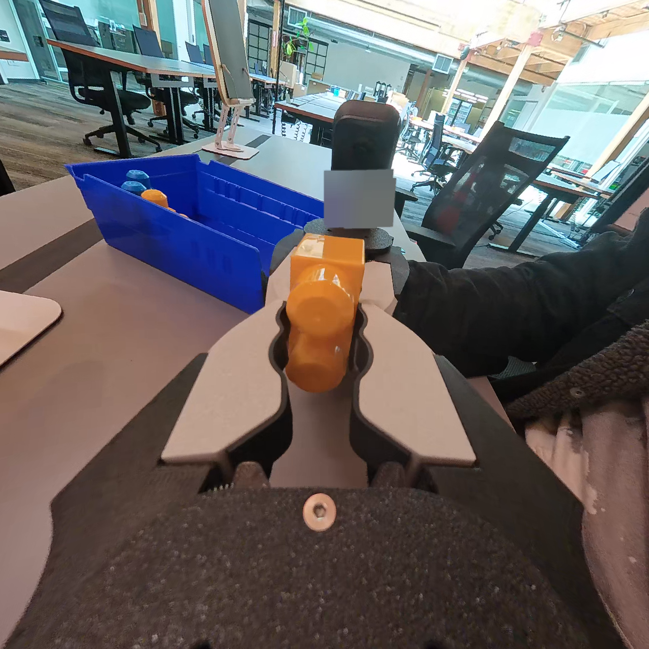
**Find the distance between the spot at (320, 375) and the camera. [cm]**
11.9cm.

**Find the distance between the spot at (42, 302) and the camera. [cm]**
29.0cm.

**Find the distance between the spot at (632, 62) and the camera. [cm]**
418.8cm.

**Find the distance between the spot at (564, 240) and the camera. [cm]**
385.3cm.

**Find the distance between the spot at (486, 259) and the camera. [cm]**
270.3cm.

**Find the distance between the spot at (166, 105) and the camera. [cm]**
323.6cm.

